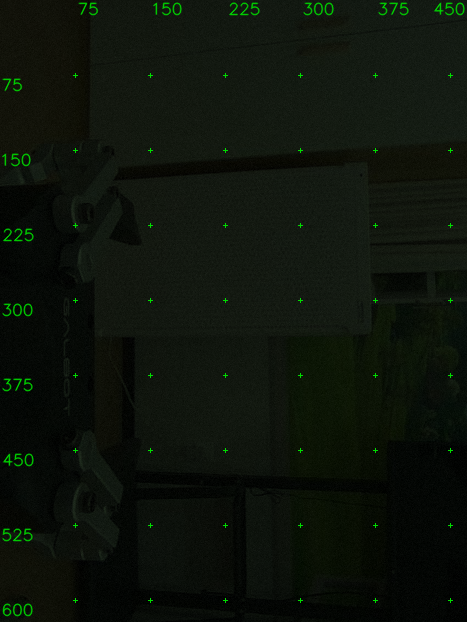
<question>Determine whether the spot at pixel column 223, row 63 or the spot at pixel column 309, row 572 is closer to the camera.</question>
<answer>spot at pixel column 223, row 63</answer>
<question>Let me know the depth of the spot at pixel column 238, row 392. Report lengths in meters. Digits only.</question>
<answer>1.9</answer>
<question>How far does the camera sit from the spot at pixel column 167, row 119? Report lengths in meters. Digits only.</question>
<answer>1.5</answer>
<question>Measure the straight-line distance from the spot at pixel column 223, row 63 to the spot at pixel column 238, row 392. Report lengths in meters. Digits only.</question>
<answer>1.3</answer>
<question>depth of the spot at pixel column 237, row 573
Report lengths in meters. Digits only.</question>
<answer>1.6</answer>
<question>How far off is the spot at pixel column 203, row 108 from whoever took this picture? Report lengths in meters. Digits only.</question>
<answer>1.5</answer>
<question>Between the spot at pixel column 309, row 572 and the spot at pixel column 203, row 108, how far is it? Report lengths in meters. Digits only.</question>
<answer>1.9</answer>
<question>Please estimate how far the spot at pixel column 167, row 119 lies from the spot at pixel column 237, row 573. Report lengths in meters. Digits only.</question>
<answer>1.7</answer>
